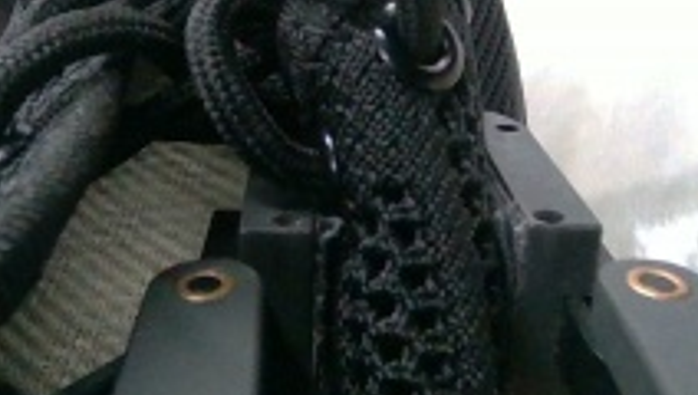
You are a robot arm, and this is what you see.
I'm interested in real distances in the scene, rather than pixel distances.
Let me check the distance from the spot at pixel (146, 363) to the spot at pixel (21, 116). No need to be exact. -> 0.04m
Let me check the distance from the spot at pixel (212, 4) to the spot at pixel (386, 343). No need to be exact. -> 0.04m
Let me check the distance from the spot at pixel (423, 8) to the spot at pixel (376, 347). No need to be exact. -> 0.04m
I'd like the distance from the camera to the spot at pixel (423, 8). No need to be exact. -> 0.08m
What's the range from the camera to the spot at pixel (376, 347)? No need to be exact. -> 0.08m
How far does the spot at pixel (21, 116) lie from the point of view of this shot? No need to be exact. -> 0.08m
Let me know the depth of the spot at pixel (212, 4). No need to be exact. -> 0.08m
